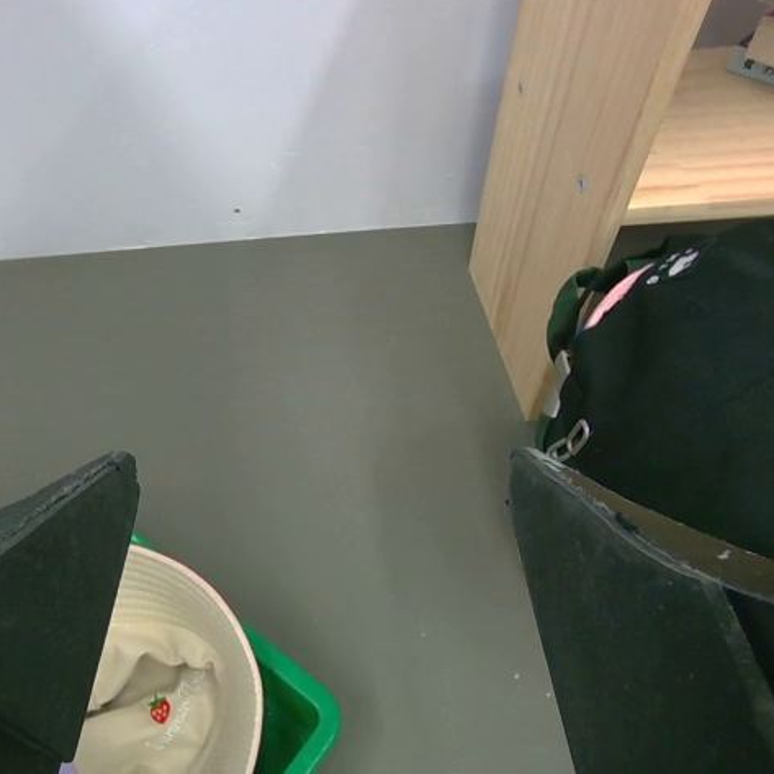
The cream brimmed hat seen at (179,696) sideways from the fingers: how far? Give it in inches. Round it. Tell me briefly. -> 3 inches to the left.
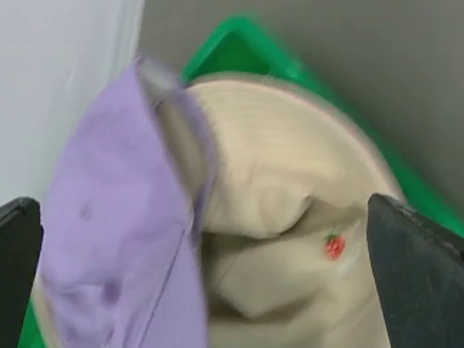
The fabric seen at (119,292) sideways from the fingers: how far? Give it in inches. Round it. Tell me briefly. -> 2 inches to the left.
